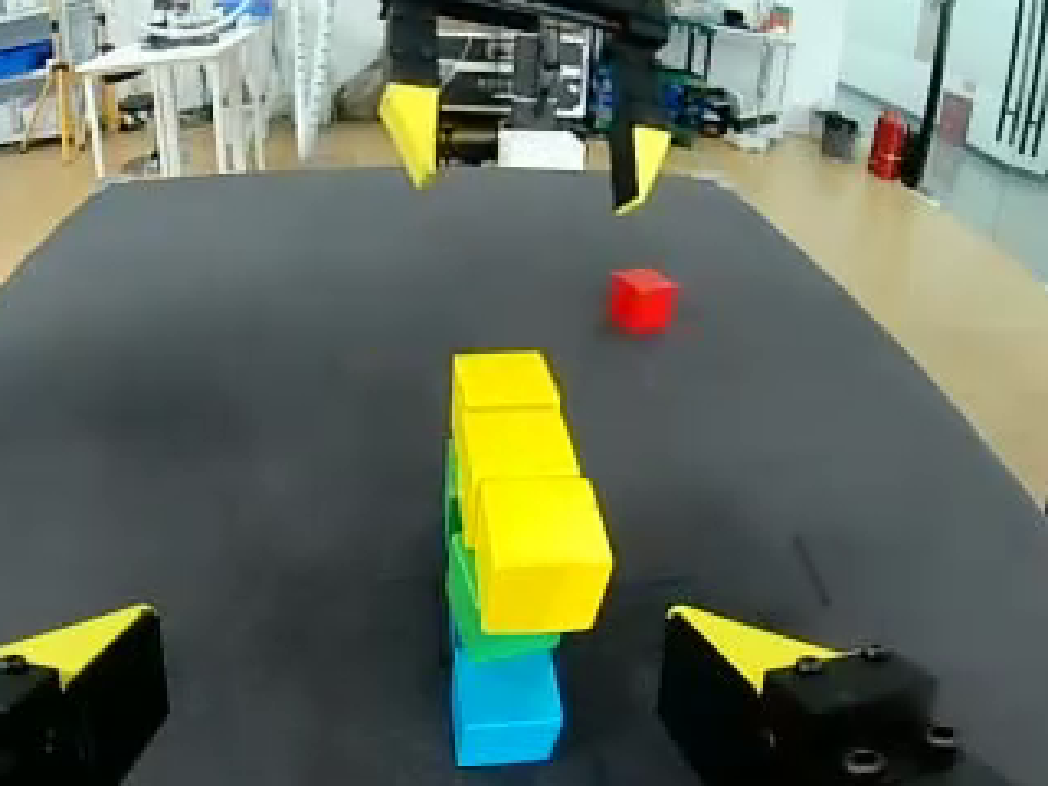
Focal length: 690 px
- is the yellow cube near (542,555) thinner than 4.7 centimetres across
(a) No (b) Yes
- (b)
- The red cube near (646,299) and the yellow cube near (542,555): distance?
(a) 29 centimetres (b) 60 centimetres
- (a)
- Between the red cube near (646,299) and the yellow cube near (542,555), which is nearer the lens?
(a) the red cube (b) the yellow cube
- (b)
